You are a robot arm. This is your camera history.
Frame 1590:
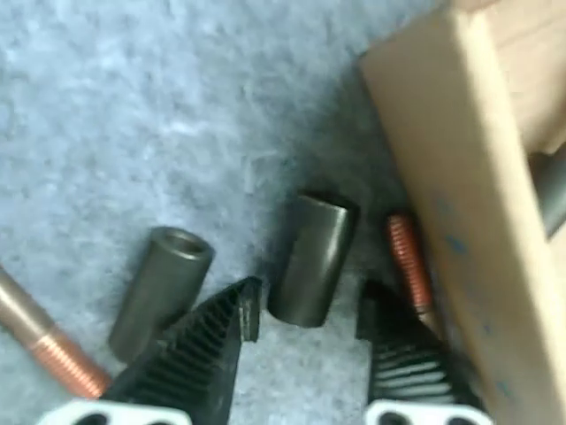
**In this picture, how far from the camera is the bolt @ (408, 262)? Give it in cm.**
11.4 cm.

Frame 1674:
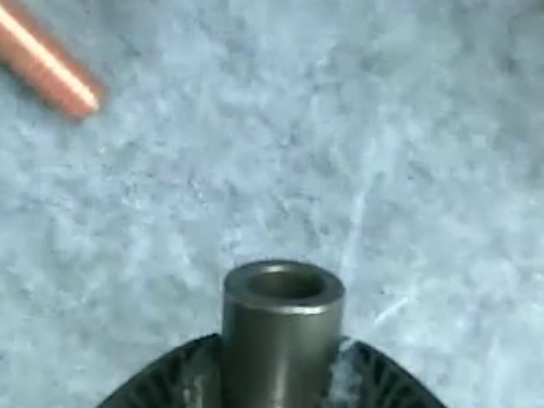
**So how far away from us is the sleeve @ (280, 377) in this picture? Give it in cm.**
10.7 cm.

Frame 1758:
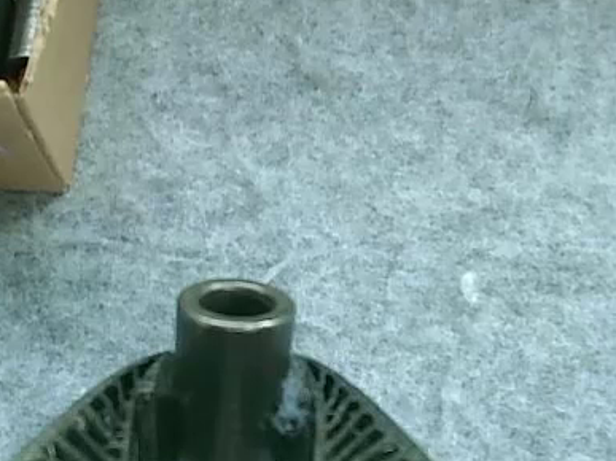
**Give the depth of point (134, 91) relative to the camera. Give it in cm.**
22.3 cm.

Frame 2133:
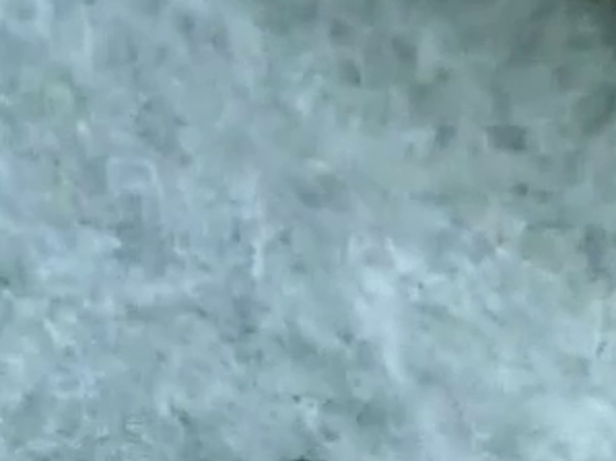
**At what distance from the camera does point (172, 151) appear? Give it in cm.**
11.4 cm.

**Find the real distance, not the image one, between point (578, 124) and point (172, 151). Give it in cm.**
4.9 cm.

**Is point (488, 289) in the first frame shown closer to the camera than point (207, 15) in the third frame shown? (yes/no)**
Yes.

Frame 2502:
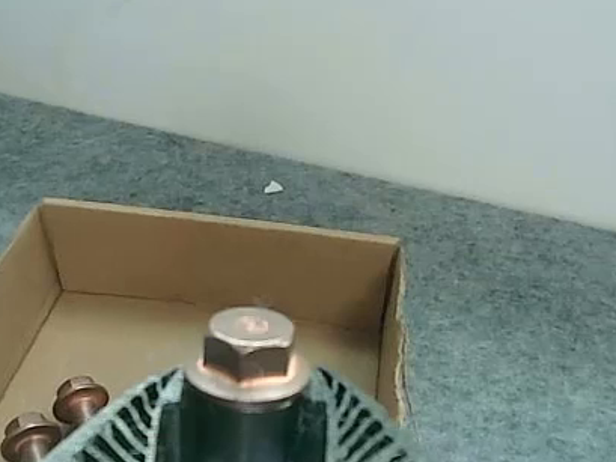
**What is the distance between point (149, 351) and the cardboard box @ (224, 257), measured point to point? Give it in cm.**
5.1 cm.

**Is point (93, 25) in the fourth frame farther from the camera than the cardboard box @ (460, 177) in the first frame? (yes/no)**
Yes.

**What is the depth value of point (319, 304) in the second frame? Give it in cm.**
10.6 cm.

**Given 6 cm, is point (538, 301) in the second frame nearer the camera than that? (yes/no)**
No.

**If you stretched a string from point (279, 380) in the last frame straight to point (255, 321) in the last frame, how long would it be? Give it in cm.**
1.0 cm.

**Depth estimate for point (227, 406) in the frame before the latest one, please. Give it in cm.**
11.8 cm.

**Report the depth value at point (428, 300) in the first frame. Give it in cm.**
11.6 cm.

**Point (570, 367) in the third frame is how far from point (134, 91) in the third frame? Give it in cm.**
15.1 cm.

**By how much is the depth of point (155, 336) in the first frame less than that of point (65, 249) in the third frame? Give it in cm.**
9.8 cm.

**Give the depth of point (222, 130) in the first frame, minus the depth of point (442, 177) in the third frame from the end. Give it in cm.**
-11.0 cm.

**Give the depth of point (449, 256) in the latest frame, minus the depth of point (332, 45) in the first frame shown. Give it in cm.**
24.5 cm.

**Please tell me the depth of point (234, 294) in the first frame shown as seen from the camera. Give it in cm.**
11.0 cm.

